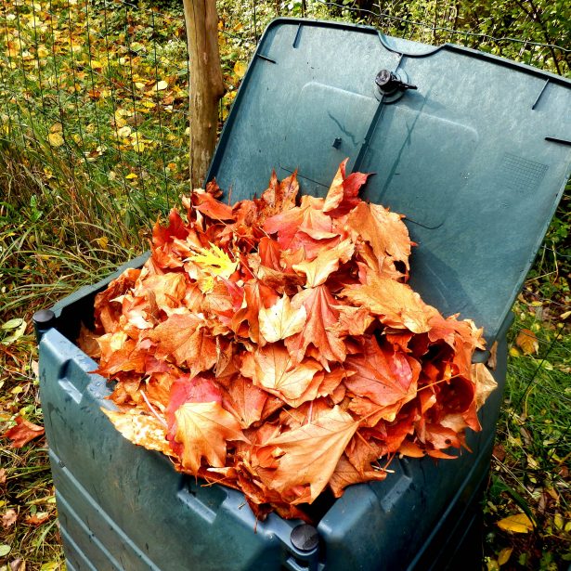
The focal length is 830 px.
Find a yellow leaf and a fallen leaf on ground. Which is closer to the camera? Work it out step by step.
Yellow leaf: at (204, 434), depth ≈ 125.9 cm
Fallen leaf on ground: at (516, 524), depth ≈ 192.6 cm
Comparison: 125.9 < 192.6
Answer: yellow leaf
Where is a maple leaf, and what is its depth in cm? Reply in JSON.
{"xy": [310, 454], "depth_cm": 122.5}
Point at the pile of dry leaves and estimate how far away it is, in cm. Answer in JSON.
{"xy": [283, 347], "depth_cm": 134.1}
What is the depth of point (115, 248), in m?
2.60
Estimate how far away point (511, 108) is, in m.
1.45
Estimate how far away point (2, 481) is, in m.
2.07
